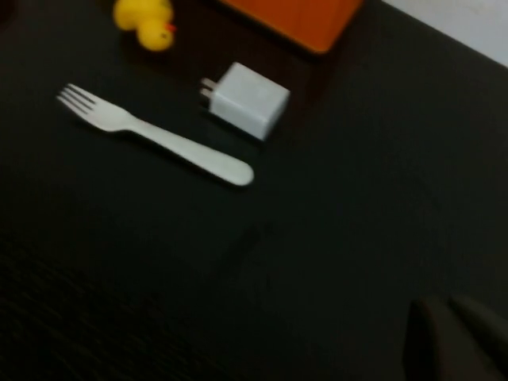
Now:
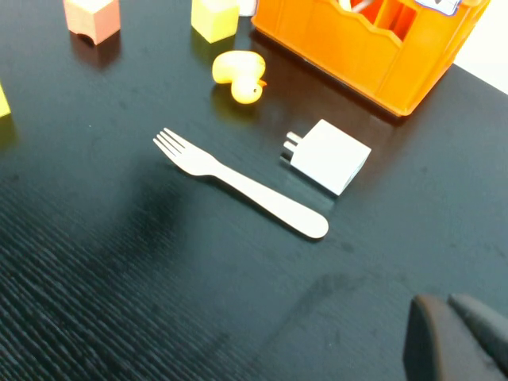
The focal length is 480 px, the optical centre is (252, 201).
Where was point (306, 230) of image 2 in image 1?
[231, 179]
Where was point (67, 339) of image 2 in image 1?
out of view
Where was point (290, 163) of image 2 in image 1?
[208, 110]
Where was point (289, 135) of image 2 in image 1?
[203, 81]
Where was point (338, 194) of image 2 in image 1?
[261, 139]
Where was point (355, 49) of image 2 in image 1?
out of view
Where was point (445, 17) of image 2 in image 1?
out of view
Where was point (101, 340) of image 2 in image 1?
[25, 312]
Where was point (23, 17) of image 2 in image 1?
out of view
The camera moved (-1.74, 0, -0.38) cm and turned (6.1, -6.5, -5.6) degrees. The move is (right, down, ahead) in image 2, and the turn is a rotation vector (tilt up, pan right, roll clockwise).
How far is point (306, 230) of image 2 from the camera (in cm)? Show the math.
Same point in image 1: (231, 179)
Lens distortion: small
Without the rotation = (231, 179) rotated by (-6.1, 6.5, 5.6) degrees = (285, 231)
Parallax in x = 285 − 306 = -21 px
Pixels from centre = 285 − 252 = 33 px
Depth = (focal length × move right − pixels from centre × move ahead) ÷ parallax = (480 × (-1.74) − 33 × (-0.38)) ÷ (-21) = (-835.2 − (-12.54)) ÷ (-21) = -822.66 ÷ (-21) = 39.2 cm
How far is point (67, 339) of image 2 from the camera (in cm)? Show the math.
Same point in image 1: out of view, so can't triangulate
Estimated depth ≈ 31.5 cm
